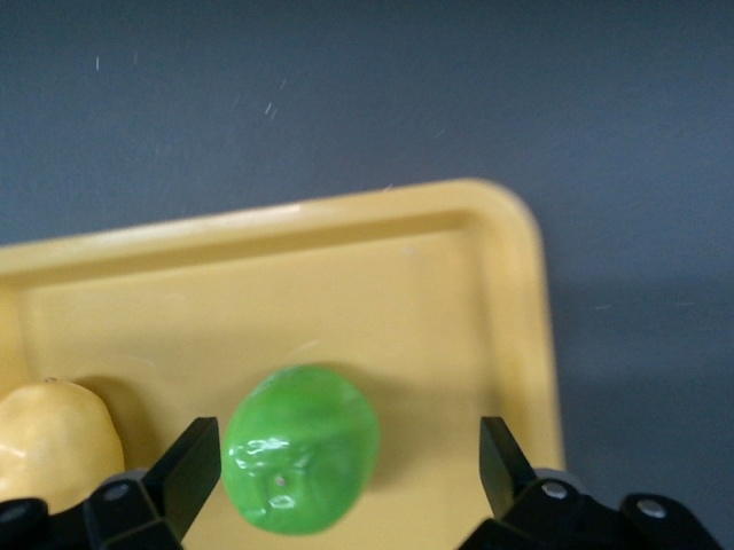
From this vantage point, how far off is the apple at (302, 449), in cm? About 18.9 centimeters from the camera.
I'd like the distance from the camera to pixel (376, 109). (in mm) Looks like 241 millimeters.
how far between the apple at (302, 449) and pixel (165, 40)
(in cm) Approximately 23.3 centimeters.
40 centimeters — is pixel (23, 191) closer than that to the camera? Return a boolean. True
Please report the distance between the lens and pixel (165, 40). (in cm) The depth is 24.9 centimeters.
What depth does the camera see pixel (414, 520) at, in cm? Maybe 25.9 centimeters.
